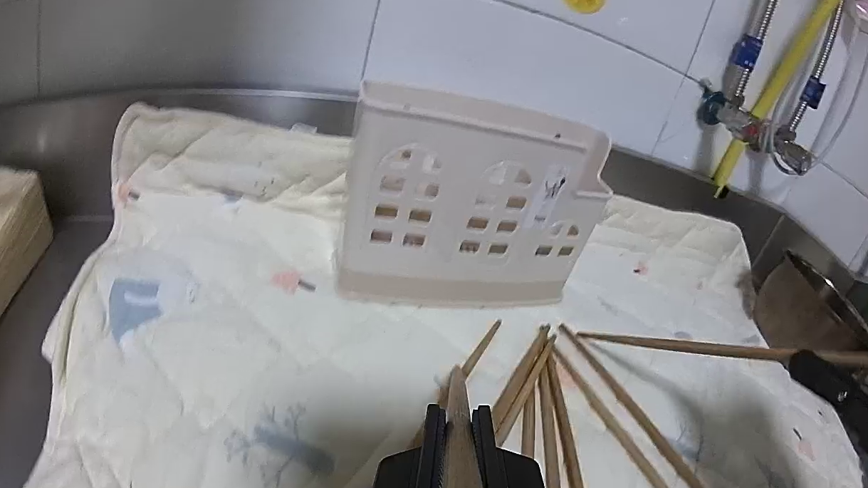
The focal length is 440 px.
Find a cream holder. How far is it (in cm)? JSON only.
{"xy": [470, 211], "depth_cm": 28.2}
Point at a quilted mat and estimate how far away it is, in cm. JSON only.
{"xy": [185, 347], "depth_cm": 23.1}
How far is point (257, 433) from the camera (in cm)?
20.9
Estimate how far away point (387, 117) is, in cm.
22.7
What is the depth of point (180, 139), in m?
0.276
